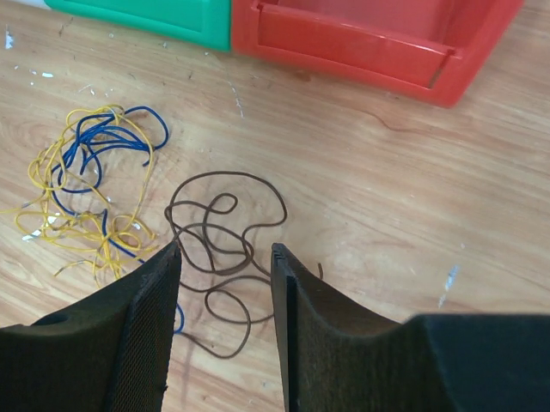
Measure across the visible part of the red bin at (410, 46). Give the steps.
Physical size ≈ 11.6 cm
Opposite edges: (243, 53), (489, 53)
Size in the image = 489 - 243 = 246 px
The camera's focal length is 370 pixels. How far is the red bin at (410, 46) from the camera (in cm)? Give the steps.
Depth = focal length × physical size / size in the image = 370 × 11.6 / 246 = 17.4 cm
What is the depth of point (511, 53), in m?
0.20
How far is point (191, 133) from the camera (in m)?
0.24
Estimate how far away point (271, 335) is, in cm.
22.4
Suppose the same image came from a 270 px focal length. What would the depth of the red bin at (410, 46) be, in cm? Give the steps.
Depth = focal length × physical size / size in the image = 270 × 11.6 / 246 = 12.7 cm
